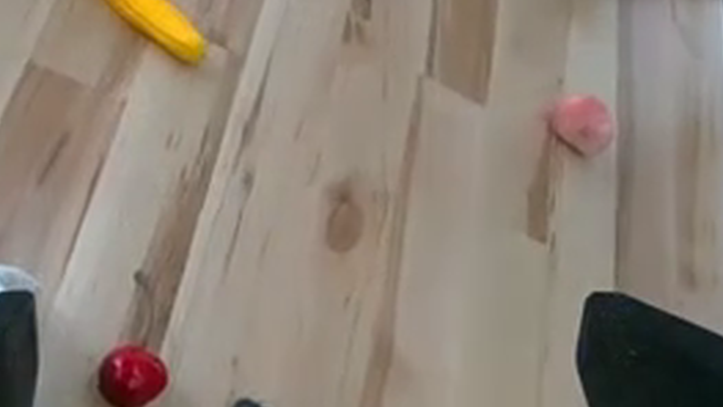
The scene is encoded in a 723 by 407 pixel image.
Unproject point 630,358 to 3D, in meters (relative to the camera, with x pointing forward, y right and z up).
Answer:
(0.101, 0.028, -0.017)

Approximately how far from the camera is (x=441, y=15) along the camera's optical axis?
1.598ft

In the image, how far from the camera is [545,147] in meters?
0.491

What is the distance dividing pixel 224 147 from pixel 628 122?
26.3 cm

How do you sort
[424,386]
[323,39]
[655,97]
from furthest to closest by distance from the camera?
[655,97] > [323,39] > [424,386]

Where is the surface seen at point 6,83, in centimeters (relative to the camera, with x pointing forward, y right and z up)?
(33.9, -14.1, 4.8)

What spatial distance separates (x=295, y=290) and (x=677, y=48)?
341mm

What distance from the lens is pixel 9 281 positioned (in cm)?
28.3

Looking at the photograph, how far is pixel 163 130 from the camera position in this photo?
0.370m

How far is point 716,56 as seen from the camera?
61.1 centimetres

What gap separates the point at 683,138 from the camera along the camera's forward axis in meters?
0.558

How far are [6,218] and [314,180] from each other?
139 mm

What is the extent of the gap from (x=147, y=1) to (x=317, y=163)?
0.105 meters

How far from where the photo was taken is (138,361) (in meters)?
0.306

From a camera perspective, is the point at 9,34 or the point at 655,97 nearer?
the point at 9,34

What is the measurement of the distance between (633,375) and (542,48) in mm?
441

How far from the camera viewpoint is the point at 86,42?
366 millimetres

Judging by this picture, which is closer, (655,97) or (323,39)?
(323,39)

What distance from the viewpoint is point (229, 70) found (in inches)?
15.73

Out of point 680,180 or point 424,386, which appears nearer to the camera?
point 424,386

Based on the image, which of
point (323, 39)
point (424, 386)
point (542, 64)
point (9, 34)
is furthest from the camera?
point (542, 64)

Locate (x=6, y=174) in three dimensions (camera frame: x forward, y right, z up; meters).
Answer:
(0.326, -0.135, 0.011)

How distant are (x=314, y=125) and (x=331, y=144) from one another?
0.012 meters
